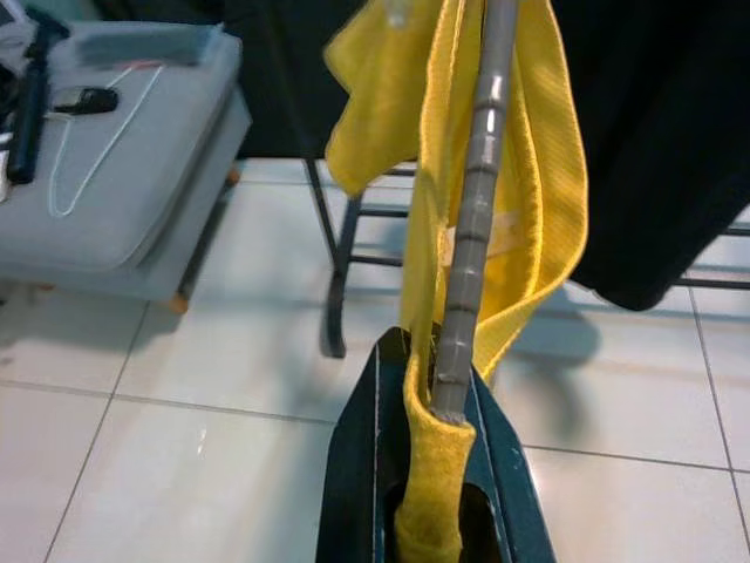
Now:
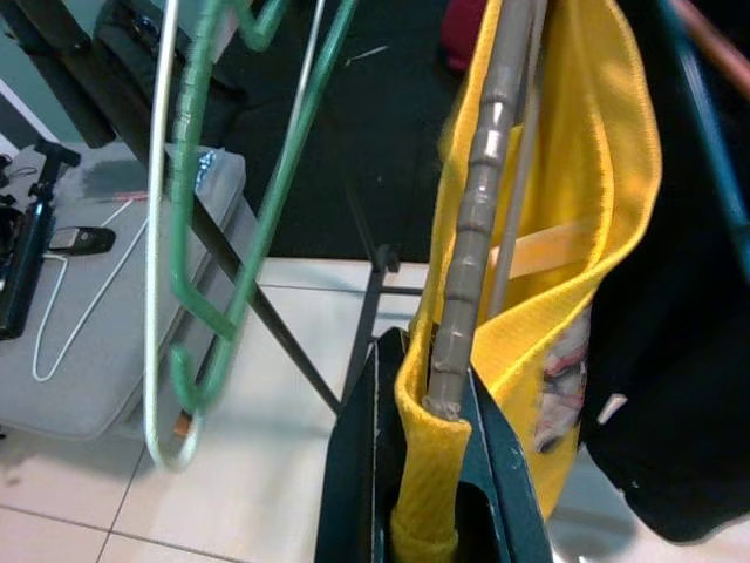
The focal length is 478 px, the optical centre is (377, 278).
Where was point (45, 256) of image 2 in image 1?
[45, 116]
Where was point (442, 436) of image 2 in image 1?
on the gripper
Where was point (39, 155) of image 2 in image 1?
[27, 26]
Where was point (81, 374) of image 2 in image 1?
[100, 211]
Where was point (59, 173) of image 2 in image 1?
[50, 43]
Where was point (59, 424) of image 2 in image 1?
[82, 253]
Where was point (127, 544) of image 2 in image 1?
[130, 406]
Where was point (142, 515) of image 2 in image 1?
[145, 377]
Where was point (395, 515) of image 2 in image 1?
on the gripper
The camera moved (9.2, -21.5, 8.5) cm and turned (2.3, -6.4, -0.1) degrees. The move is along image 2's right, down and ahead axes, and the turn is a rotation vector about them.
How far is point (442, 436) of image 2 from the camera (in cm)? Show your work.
Match in image 1: it moves with the camera, so can't triangulate
Depth by eye ≈ 6.2 cm
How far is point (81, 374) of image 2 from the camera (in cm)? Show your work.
Match in image 1: (100, 211)
Lens distortion: small
With the camera's turn undone = (100, 211) rotated by (-2.3, 6.4, 0.1) degrees = (168, 233)
Parallax in y = 233 − 374 = -141 px
Pixels from centre = 233 − 278 = -45 px
Depth = (focal length × move down − pixels from centre × move ahead) ÷ parallax = (478 × (-21.5) − (-45) × 8.5) ÷ (-141) = (-10277 − (-382.5)) ÷ (-141) = -9894.5 ÷ (-141) = 70.2 cm
